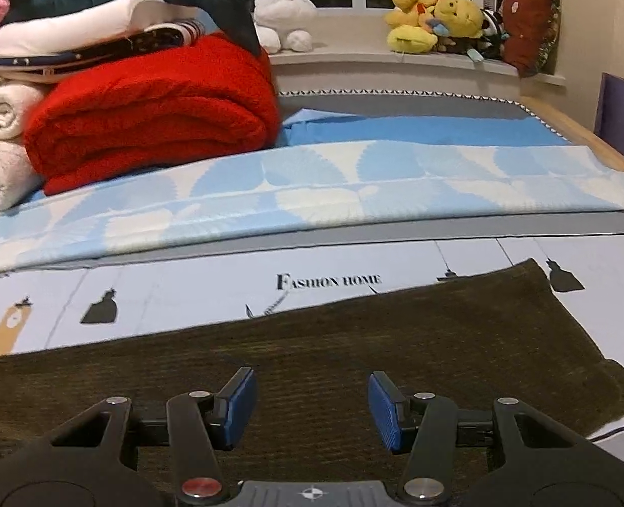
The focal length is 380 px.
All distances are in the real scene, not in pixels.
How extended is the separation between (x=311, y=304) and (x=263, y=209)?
210mm

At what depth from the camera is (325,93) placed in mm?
1105

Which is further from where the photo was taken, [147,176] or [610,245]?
[147,176]

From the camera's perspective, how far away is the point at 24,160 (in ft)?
2.243

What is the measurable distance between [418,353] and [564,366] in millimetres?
162

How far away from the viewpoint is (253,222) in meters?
0.543

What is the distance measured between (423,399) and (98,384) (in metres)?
0.352

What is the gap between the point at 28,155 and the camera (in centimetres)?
65.7

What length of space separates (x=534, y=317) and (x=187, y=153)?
2.202ft

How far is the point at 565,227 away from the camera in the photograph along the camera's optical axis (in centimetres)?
51.2

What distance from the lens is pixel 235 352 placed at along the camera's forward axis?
35.7cm

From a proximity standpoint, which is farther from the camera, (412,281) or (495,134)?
(495,134)

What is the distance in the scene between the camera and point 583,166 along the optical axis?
673 mm

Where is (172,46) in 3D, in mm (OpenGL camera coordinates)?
(-296, 451, -684)

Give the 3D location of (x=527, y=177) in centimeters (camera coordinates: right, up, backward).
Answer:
(41.5, 15.6, -63.5)

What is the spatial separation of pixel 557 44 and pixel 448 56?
1.348 feet

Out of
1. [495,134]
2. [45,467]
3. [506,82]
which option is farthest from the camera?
[506,82]

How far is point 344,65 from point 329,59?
49mm

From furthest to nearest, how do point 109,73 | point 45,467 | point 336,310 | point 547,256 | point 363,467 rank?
1. point 109,73
2. point 547,256
3. point 336,310
4. point 363,467
5. point 45,467

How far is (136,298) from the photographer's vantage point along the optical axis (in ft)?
1.454

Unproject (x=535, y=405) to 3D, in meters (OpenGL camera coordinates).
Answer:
(0.208, -0.136, -0.284)

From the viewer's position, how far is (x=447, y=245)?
487 millimetres

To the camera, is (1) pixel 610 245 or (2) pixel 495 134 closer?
(1) pixel 610 245
